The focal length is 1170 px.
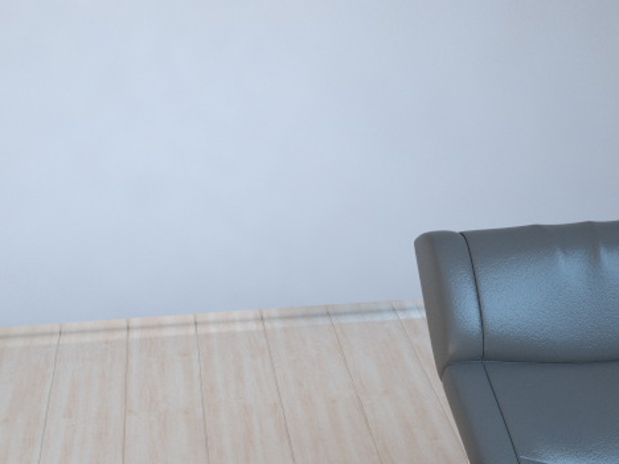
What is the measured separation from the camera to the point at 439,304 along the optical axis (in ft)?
7.96

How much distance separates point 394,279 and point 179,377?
93cm

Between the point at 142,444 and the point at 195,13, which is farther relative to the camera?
the point at 195,13

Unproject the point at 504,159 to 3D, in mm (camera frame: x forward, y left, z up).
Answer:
(4289, -709, 265)

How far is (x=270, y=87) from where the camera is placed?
4.08 meters

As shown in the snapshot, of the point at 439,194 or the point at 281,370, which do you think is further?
the point at 439,194

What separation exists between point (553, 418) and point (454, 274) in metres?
0.35

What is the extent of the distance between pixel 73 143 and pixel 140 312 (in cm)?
69

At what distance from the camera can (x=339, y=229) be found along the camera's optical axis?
169 inches

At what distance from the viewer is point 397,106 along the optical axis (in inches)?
164

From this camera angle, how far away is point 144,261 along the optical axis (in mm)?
4242

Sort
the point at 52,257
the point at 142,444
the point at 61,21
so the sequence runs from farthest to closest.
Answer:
the point at 52,257 > the point at 61,21 > the point at 142,444

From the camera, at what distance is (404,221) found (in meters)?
4.32

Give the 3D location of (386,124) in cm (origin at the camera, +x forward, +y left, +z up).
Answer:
(418, -27, 38)

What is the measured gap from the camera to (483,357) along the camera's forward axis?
7.99ft

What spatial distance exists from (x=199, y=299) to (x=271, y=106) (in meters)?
0.77

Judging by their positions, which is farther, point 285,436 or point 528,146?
point 528,146

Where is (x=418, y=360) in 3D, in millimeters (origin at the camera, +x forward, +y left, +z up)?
(4049, -374, -440)

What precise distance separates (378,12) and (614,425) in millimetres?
2058

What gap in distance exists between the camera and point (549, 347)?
8.02 ft

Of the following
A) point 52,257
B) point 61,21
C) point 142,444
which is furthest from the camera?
point 52,257

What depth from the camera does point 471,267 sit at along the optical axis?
2.45m

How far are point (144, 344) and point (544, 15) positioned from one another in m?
1.83
